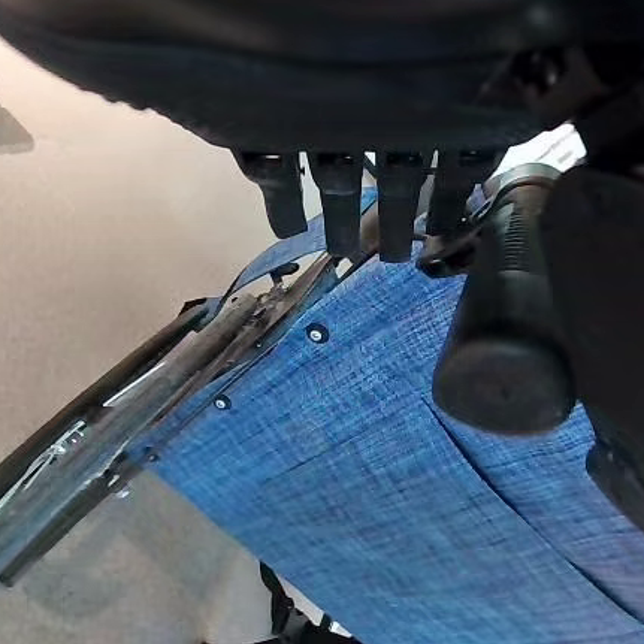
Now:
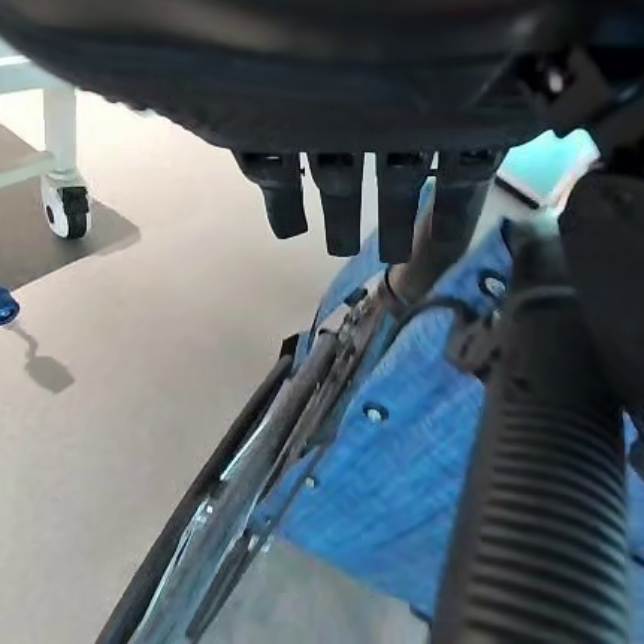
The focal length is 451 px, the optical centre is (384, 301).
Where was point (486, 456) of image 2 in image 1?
on the gripper
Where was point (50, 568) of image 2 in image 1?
out of view
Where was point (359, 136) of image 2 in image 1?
on the gripper
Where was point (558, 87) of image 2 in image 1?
on the gripper
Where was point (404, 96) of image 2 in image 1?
on the gripper
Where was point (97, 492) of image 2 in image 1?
out of view
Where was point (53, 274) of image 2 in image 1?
out of view
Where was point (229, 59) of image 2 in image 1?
on the gripper
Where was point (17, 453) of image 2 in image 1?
out of view
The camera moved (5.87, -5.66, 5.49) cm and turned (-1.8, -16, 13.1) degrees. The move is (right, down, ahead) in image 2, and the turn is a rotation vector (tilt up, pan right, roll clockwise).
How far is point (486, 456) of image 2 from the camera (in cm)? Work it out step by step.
Match in image 1: it moves with the camera, so can't triangulate
Depth ≈ 6.7 cm
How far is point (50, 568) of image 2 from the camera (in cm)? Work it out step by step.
Match in image 1: out of view, so can't triangulate
Depth ≈ 55.7 cm
